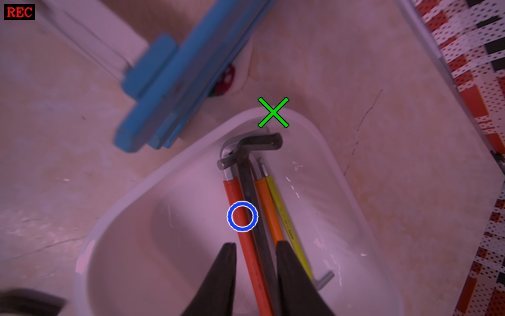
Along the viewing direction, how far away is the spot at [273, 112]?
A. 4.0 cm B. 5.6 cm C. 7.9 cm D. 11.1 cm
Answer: D. 11.1 cm
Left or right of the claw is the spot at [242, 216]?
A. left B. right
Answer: A. left
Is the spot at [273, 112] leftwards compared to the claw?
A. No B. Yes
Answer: A. No
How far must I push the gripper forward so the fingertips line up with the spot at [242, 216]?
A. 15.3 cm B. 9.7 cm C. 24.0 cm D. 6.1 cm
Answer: D. 6.1 cm
